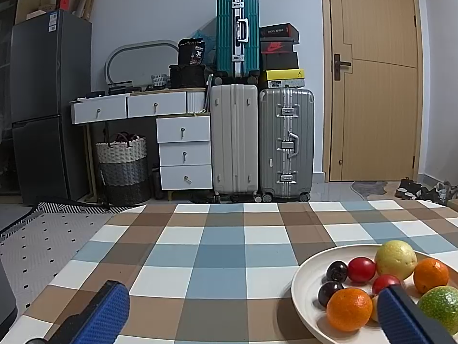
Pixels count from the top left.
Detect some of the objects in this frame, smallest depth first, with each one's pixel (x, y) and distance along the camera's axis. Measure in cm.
1. orange fruit: [349, 309], 22.3 cm
2. orange fruit: [429, 273], 26.2 cm
3. red fruit: [382, 281], 26.5 cm
4. dark purple fruit: [326, 291], 26.7 cm
5. green fruit: [397, 258], 28.3 cm
6. red fruit: [361, 270], 29.7 cm
7. dark purple fruit: [338, 271], 29.8 cm
8. dark gray refrigerator: [50, 67], 153.2 cm
9. silver suitcase: [286, 114], 176.1 cm
10. silver suitcase: [234, 115], 177.0 cm
11. woven laundry basket: [122, 162], 178.7 cm

